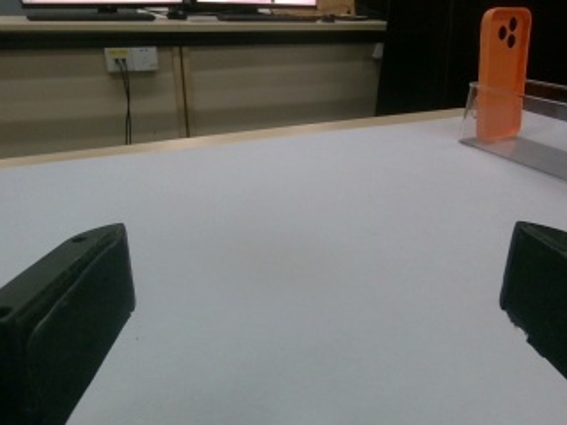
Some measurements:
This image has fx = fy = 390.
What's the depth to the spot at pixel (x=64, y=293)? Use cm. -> 6.5 cm.
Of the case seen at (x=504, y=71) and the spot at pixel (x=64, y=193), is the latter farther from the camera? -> No.
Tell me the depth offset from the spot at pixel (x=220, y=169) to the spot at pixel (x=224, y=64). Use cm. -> 111.0 cm.
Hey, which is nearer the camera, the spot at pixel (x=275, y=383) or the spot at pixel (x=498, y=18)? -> The spot at pixel (x=275, y=383).
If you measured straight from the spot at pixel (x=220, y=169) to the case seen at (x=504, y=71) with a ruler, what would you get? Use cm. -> 37.0 cm.
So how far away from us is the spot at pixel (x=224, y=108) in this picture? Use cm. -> 159.2 cm.
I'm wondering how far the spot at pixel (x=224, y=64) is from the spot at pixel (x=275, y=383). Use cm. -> 149.5 cm.
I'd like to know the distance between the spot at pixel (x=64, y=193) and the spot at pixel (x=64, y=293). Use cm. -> 31.5 cm.
